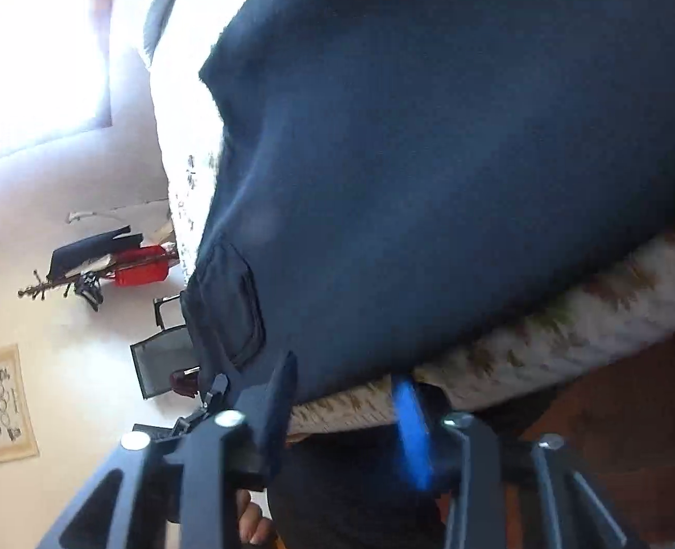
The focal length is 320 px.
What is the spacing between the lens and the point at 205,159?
0.326m

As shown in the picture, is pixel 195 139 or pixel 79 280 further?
pixel 79 280

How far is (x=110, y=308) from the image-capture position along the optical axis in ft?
6.672

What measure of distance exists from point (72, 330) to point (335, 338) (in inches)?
106.28

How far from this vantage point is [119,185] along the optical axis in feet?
7.312

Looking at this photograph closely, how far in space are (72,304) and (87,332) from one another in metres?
0.277

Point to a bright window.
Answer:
(14, 47)

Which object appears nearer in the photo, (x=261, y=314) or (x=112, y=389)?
(x=261, y=314)

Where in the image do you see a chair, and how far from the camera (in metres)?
[160, 357], 2.039 metres

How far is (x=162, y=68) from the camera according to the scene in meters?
0.884

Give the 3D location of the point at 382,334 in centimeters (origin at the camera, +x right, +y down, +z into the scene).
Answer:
(1.5, 2.0, 10.5)

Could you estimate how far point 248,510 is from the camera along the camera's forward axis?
0.973ft

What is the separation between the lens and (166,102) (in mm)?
852

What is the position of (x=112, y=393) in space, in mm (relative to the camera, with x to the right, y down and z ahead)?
(-1679, 864, 1799)

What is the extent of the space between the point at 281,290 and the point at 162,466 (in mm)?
106

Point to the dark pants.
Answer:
(445,150)

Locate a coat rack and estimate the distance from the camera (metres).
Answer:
(92, 265), 1.785 metres

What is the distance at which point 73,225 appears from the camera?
80.74 inches

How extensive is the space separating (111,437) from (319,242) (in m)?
2.539

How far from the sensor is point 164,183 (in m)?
2.510
